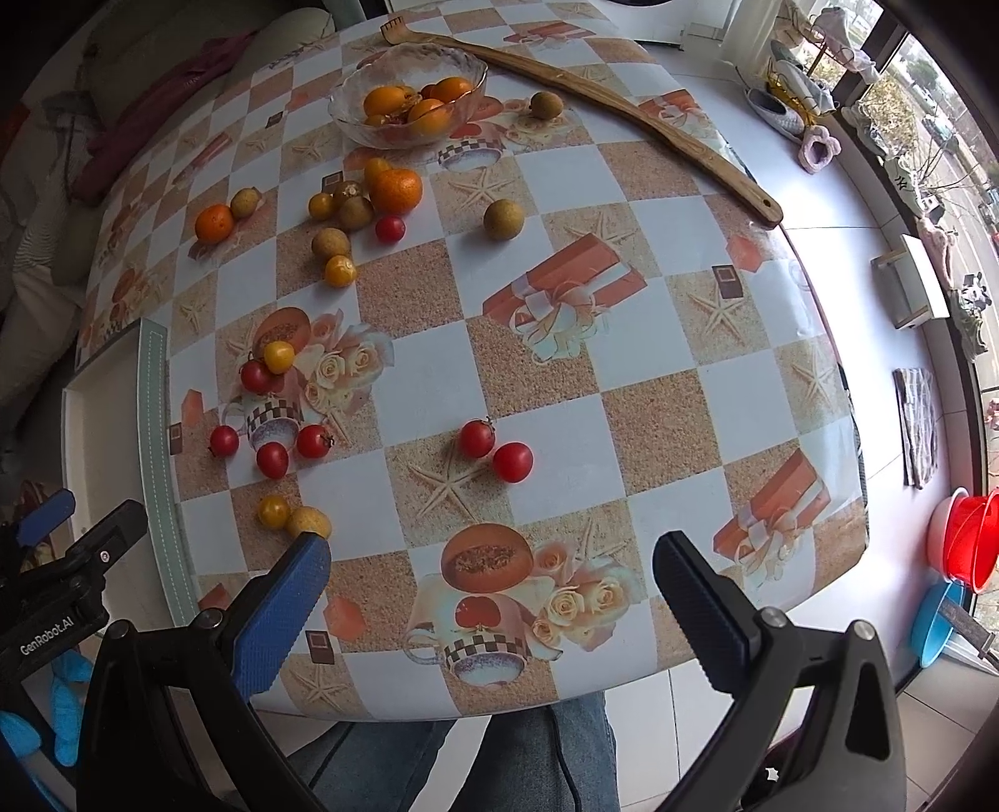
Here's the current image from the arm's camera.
**At what distance from the camera does the long wooden back scratcher appear? Answer in a sentence.**
It's roughly 8.4 inches from the lens.

**Guess how far the red tomato at (511, 461) is from the lens. Answer in a sentence.**
The depth is 8.0 inches.

**Please work out how wide the red tomato at (511, 461) is. Tell me briefly.**
Maybe 0.8 inches.

